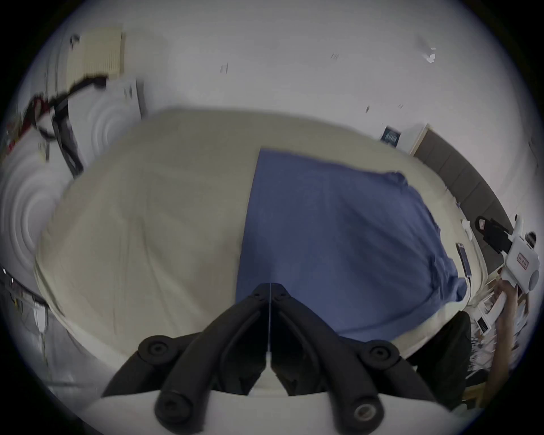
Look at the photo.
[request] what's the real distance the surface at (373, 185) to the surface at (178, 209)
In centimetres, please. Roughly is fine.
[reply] The distance is about 53 centimetres.
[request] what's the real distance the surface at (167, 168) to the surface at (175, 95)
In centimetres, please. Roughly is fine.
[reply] The distance is about 90 centimetres.
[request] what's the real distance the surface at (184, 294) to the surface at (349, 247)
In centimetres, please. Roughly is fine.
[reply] The distance is about 29 centimetres.
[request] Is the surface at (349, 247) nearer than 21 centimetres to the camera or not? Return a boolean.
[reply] false
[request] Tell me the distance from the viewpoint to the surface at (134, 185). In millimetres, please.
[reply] About 294 millimetres.
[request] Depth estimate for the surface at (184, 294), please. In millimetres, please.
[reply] About 187 millimetres from the camera.
